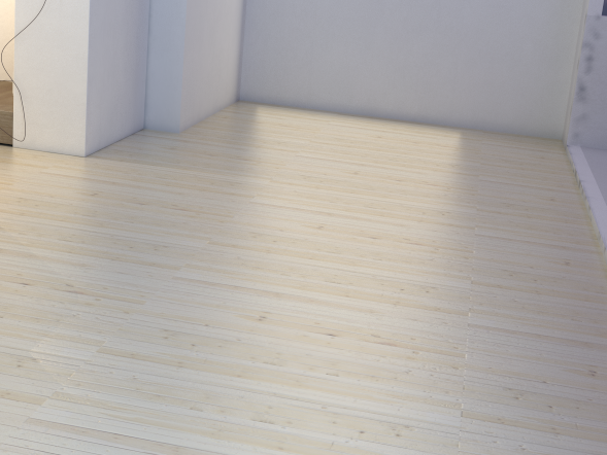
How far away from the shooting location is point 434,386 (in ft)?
7.45

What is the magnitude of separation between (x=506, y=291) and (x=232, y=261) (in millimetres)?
886

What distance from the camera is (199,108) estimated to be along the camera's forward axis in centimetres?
503

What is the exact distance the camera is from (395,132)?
17.3 feet

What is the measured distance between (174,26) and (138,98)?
41 cm

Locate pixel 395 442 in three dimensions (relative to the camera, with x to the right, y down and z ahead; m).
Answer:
(0.20, 0.46, 2.01)

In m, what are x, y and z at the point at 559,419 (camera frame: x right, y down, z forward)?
(0.60, 0.45, 2.17)

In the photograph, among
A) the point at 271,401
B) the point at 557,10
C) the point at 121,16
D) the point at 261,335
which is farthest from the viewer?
the point at 557,10

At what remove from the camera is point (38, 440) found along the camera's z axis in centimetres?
189

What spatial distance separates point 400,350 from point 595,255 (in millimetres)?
1256

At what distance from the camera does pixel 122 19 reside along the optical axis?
4.26 m

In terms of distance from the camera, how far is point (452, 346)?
251 centimetres

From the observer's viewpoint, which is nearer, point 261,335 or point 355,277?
point 261,335

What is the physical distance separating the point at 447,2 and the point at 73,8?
243 cm

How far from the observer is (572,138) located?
204 inches

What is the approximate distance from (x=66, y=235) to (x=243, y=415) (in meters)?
1.28

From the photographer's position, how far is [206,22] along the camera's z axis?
491 cm

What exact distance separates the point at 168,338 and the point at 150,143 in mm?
2218

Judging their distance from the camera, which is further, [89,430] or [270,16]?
[270,16]

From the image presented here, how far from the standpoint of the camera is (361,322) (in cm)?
260

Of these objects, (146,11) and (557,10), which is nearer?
(146,11)

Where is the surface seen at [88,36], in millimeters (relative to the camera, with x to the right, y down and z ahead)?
(-938, -831, 3934)

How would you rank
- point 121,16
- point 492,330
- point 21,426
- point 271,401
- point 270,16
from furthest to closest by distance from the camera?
point 270,16 > point 121,16 > point 492,330 > point 271,401 > point 21,426
